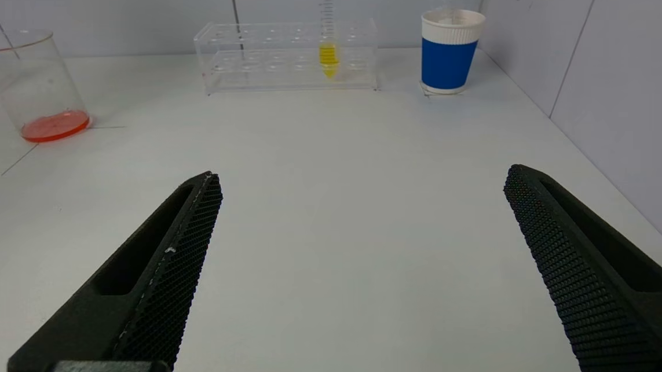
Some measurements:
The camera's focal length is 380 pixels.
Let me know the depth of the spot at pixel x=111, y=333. 2.6 in
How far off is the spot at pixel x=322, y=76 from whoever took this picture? 20.7 in
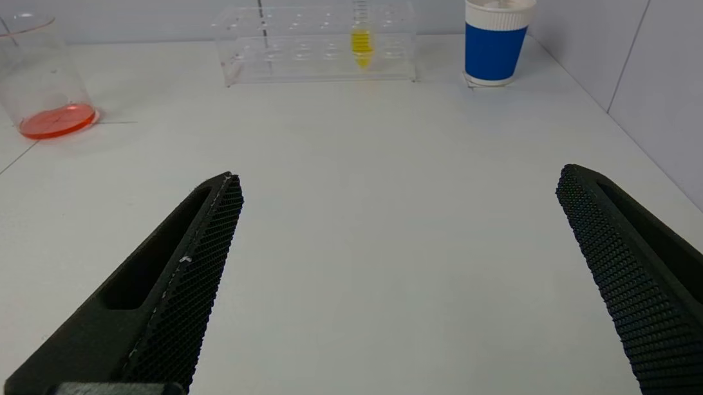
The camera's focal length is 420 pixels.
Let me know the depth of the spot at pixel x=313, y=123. 17.4 in
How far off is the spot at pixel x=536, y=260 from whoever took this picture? 11.0 in
